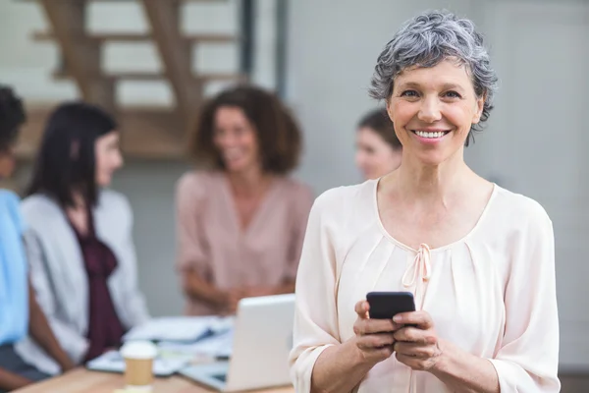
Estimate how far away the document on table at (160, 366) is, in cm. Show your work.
Edges: (87, 362), (188, 364)
Real size: about 30.1 cm
Apparent size = sqrt((188 - 87)^2 + (364 - 362)^2) = 101 px
Focal length: about 920 px
Depth = focal length * real size / apparent size = 920 * 30.1 / 101 = 274.2 cm
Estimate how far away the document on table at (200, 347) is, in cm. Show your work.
Edges: (157, 345), (233, 332)
Real size: about 24.8 cm
Apparent size = sqrt((233 - 157)^2 + (345 - 332)^2) = 77 px
Depth = focal length * real size / apparent size = 920 * 24.8 / 77 = 296.3 cm
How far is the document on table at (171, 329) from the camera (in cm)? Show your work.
Edges: (130, 329), (230, 329)
Real size: about 33.7 cm
Apparent size = 230 - 130 = 100 px
Depth = focal length * real size / apparent size = 920 * 33.7 / 100 = 310.0 cm
